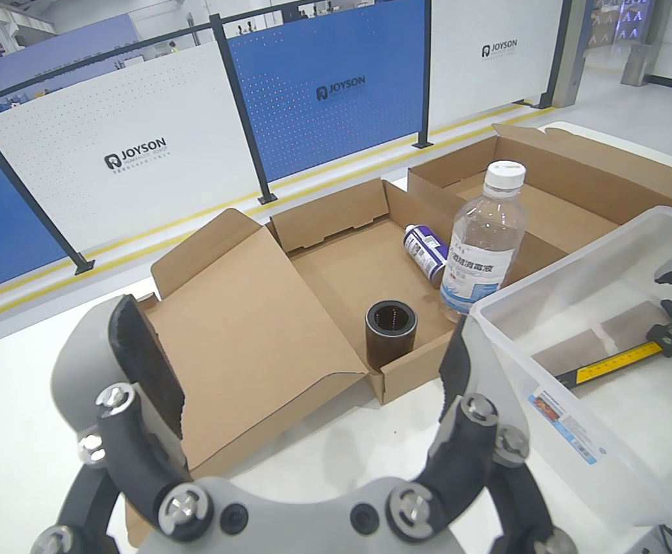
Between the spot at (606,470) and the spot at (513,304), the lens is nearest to the spot at (606,470).
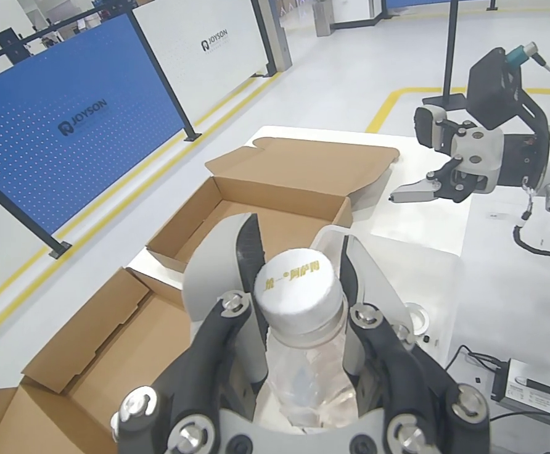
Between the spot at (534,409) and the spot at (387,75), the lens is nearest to the spot at (534,409).
